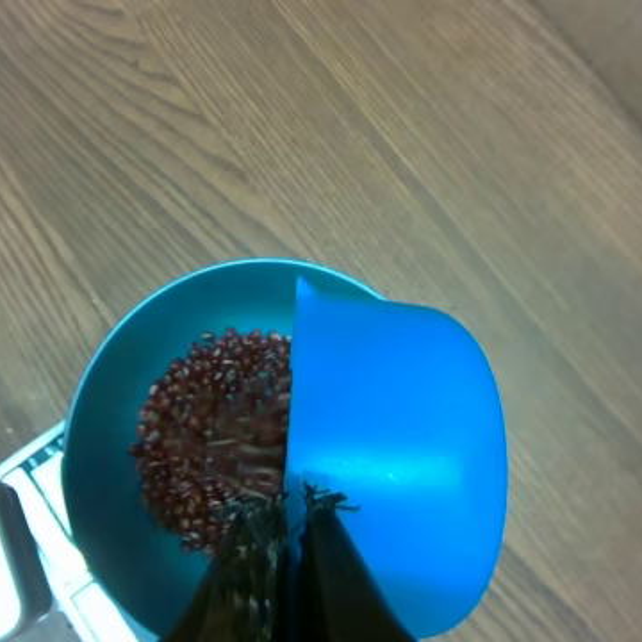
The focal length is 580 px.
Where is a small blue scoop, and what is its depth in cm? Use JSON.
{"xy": [396, 444], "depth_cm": 10.0}
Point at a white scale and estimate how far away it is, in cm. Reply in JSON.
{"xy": [27, 471], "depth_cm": 31.2}
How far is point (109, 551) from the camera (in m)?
0.24
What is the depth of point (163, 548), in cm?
27.8
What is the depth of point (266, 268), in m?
0.26
